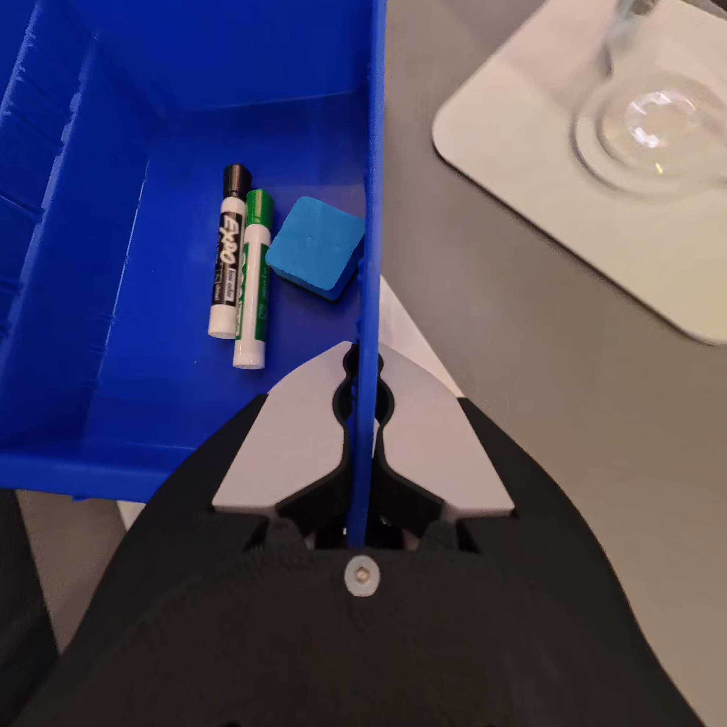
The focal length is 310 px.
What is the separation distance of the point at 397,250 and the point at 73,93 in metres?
0.22

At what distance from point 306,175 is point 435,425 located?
0.669 ft

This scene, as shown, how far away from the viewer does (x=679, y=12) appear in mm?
190

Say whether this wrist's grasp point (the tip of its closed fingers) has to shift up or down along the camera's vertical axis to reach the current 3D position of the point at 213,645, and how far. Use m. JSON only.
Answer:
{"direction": "down", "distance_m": 0.047}

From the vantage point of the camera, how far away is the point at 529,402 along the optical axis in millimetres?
173

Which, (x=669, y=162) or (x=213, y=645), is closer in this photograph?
(x=213, y=645)

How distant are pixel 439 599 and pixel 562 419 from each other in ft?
0.51

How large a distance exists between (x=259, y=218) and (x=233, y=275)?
0.131ft

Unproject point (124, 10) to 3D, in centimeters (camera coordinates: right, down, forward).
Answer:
(-14.3, -21.2, 18.3)

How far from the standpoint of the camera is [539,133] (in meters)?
0.20

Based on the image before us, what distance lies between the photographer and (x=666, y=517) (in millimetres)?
152

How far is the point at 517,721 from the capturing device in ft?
0.12

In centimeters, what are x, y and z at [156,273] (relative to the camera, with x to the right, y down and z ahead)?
(-14.6, -6.4, 21.6)

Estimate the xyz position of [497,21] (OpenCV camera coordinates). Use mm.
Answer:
(96, -246, 219)

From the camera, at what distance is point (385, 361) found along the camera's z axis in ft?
0.37

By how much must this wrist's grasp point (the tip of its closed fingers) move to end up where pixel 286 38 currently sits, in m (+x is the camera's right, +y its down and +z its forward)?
(-0.048, -0.198, 0.049)

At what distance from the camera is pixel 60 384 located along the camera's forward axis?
186mm

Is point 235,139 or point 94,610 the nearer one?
point 94,610

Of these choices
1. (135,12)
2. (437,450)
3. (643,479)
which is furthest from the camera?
(135,12)

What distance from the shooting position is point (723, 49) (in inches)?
7.17

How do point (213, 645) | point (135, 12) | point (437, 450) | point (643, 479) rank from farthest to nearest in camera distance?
1. point (135, 12)
2. point (643, 479)
3. point (437, 450)
4. point (213, 645)

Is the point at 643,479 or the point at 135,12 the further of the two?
the point at 135,12

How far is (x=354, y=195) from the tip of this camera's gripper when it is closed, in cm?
12.0

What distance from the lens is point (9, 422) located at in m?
0.17

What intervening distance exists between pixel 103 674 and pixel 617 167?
27.7 centimetres

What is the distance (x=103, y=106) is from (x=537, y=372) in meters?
0.33

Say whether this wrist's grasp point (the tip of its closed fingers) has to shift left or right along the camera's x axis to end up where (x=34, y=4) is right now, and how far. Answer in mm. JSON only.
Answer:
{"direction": "left", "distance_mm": 179}
